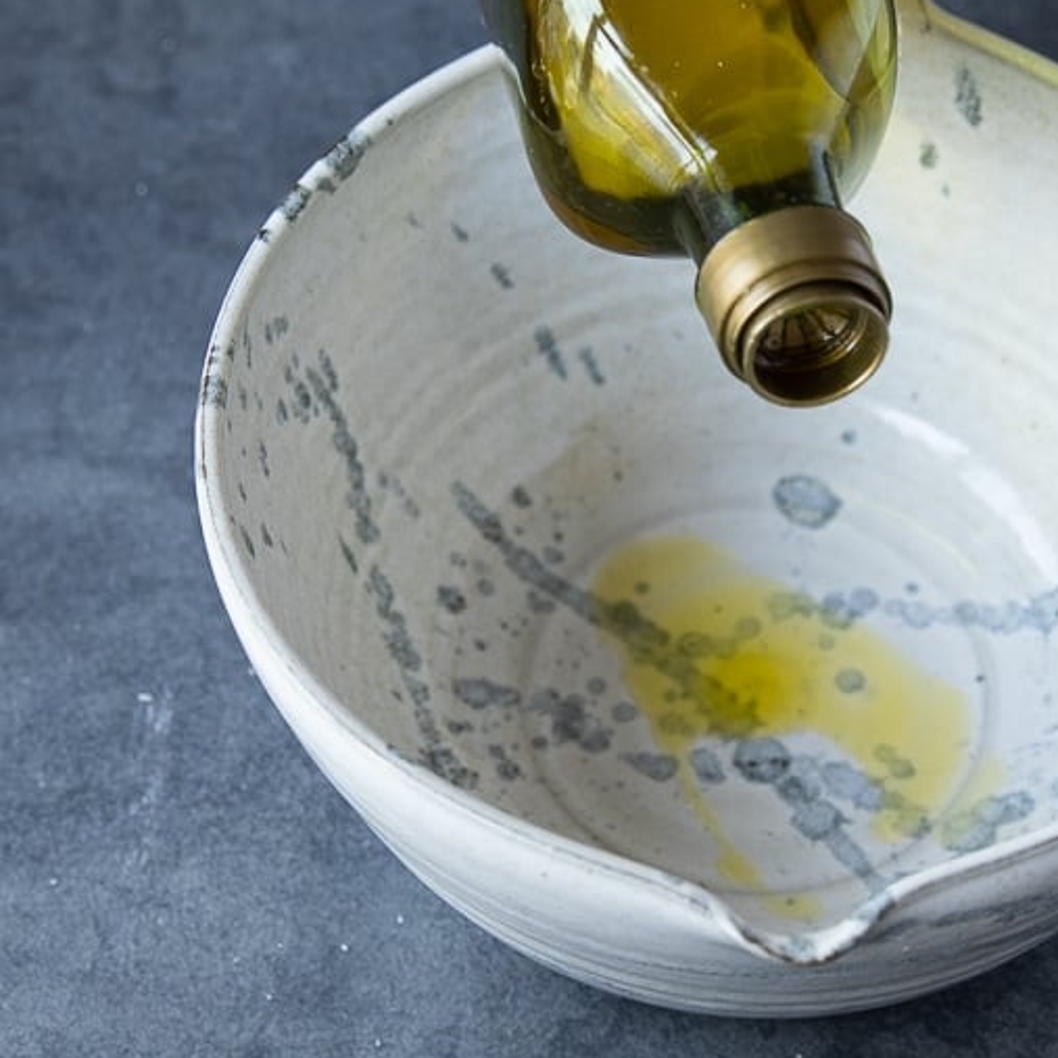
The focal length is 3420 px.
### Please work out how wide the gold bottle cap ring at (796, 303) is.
3.2 cm

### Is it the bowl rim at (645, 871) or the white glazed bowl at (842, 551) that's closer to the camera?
the bowl rim

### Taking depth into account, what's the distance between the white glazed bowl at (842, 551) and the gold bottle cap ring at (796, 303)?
15.9 cm

